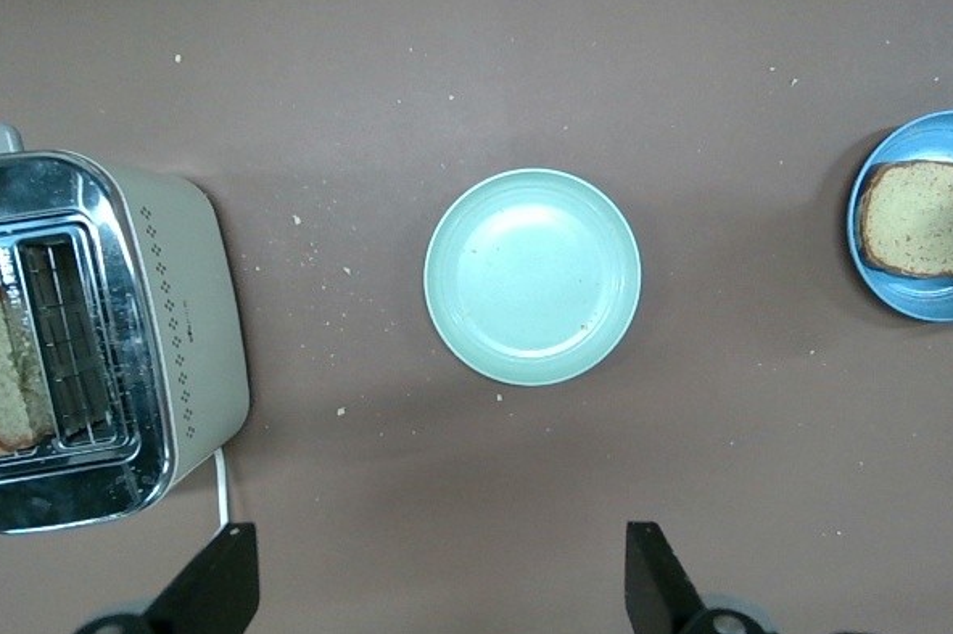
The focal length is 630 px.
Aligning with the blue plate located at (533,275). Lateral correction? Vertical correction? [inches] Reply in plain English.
Correction is 2.2 in to the right and 1.9 in up.
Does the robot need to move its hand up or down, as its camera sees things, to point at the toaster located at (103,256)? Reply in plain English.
Go up to aim at the toaster.
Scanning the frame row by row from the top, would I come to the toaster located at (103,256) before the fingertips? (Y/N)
Y.
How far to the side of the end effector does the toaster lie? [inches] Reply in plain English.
It comes to 9.2 in to the left.
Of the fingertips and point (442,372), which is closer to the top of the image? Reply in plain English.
Point (442,372) is closer to the top edge than the fingertips.
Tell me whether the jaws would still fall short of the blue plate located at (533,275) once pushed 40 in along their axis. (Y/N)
N
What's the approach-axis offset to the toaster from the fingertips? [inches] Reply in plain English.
Something like 9.4 in.
